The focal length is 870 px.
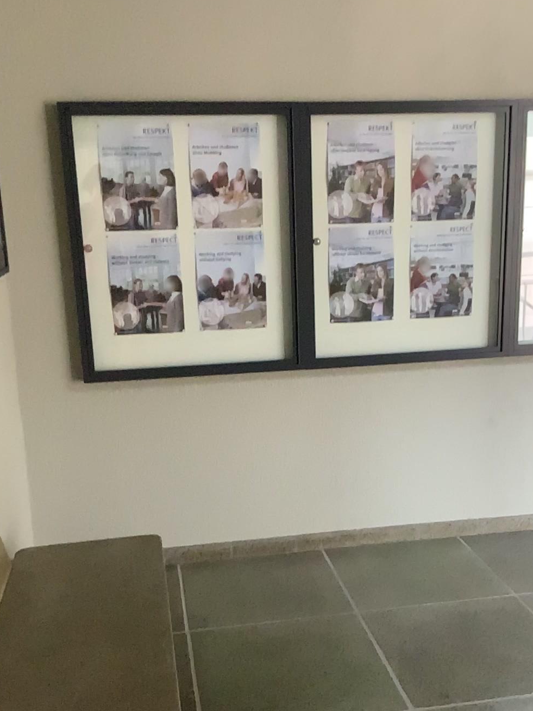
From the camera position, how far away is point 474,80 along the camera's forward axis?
3822mm

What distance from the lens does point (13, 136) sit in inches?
140

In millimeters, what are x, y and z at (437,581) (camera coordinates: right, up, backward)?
(731, -968, -3652)

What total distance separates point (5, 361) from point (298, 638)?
1560 millimetres

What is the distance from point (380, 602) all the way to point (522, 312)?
150 cm

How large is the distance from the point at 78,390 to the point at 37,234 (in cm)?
66

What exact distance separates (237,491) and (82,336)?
990 mm

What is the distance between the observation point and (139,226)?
12.1 feet

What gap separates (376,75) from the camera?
12.3ft

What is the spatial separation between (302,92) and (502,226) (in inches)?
41.7

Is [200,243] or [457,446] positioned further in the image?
[457,446]

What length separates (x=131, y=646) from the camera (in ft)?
7.55

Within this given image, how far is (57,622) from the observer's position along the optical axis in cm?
246

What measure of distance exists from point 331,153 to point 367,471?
146 cm

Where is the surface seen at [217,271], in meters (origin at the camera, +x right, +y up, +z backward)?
(-0.21, 0.36, -3.79)

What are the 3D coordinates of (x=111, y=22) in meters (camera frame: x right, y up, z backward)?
(-0.61, 1.31, -3.55)

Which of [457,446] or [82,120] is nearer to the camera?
[82,120]

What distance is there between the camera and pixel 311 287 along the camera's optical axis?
12.7ft

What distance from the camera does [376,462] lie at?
4071 mm

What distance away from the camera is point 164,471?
12.8 ft
